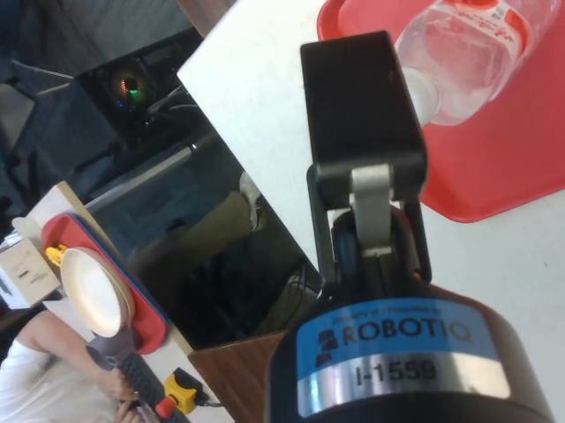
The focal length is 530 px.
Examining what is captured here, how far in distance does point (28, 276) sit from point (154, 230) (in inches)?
45.27

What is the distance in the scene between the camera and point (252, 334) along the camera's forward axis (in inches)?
81.10

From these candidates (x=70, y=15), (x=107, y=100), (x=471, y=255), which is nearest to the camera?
(x=471, y=255)

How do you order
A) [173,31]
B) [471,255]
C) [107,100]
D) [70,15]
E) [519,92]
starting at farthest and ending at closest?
[70,15]
[173,31]
[107,100]
[471,255]
[519,92]

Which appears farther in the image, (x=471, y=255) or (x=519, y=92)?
(x=471, y=255)

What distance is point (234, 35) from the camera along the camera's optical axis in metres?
0.609

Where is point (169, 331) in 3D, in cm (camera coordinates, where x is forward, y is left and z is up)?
(124.8, 26.7, -25.7)

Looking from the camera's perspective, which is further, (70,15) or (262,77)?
(70,15)

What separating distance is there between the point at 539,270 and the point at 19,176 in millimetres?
2835

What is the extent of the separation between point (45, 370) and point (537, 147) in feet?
5.346

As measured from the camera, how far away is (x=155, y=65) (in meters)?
1.514

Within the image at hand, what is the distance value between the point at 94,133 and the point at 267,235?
0.721 metres

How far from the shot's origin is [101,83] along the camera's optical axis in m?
1.403

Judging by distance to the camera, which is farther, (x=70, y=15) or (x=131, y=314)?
(x=70, y=15)

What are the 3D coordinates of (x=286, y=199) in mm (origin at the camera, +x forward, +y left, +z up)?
(698, -3, 28)

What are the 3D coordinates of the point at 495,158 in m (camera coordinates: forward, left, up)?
(0.503, -0.197, 0.059)

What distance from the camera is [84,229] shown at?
118.5 centimetres

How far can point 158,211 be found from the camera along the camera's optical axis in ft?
7.668

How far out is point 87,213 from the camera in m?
1.213

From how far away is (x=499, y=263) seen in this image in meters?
0.565

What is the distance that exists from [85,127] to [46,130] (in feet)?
0.686

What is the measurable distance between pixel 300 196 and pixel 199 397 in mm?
806

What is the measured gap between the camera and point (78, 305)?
1.312m
